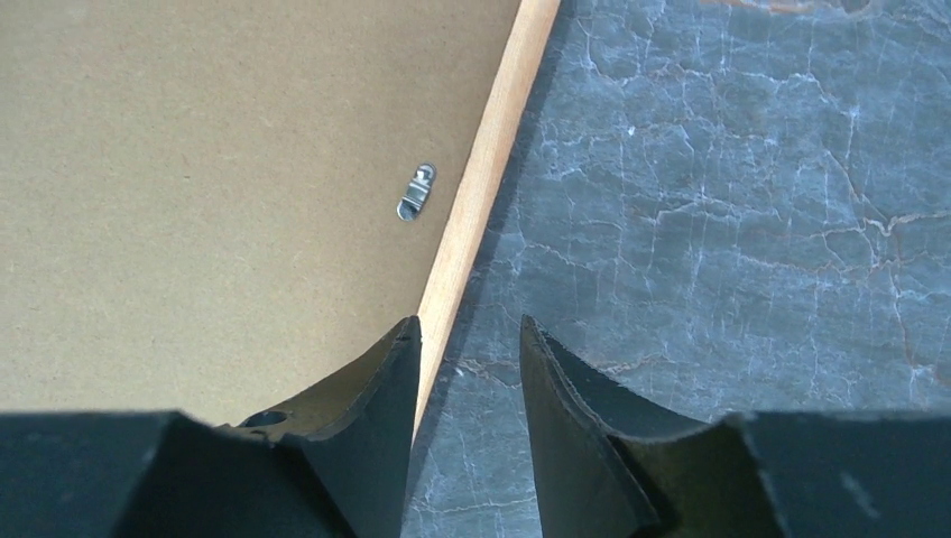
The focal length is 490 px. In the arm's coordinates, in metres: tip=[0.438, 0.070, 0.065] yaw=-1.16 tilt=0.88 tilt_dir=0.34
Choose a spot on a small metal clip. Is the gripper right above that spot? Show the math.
Small metal clip: at (421, 184)
Going straight down, the gripper lands at: (460, 311)
Offset right in the picture: about -0.016 m
Offset up in the picture: about 0.051 m
Picture right, in the arm's axes = (cos(yaw), sin(yaw)) = (cos(-1.16), sin(-1.16)) = (0.399, -0.917)
Picture up, in the arm's axes = (-sin(yaw), cos(yaw)) = (0.917, 0.399)
Move = offset right * picture right + offset up * picture up = -0.016 * (0.399, -0.917) + 0.051 * (0.917, 0.399) = (0.040, 0.035) m
Goal = tip + move = (0.438, 0.070) + (0.040, 0.035) = (0.478, 0.105) m
Distance to move = sqrt(0.040^2 + 0.035^2) = 0.053 m
Lined up (within 0.02 m)? 0.053 >= 0.02, so no
